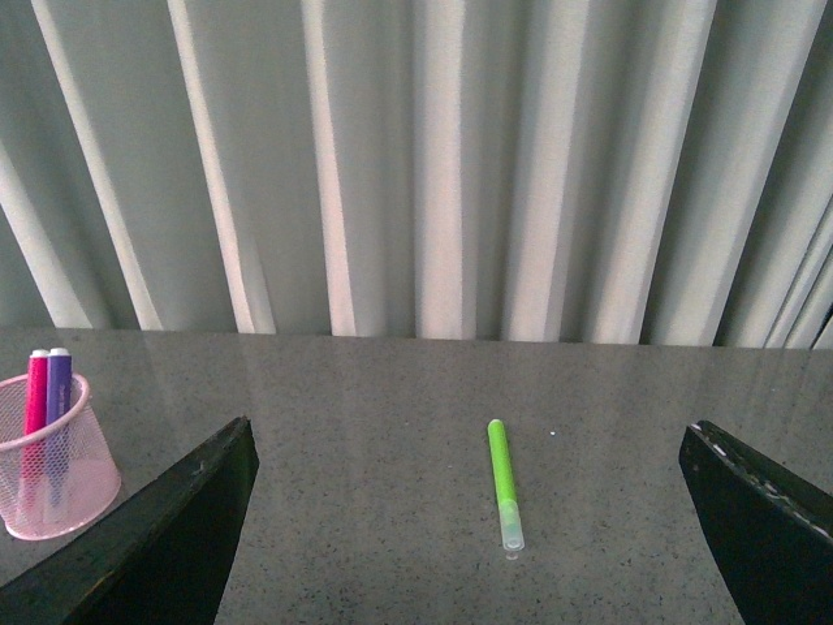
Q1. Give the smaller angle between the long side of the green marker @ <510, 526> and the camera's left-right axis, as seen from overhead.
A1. Approximately 89 degrees.

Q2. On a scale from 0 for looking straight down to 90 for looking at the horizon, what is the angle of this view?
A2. Approximately 62 degrees.

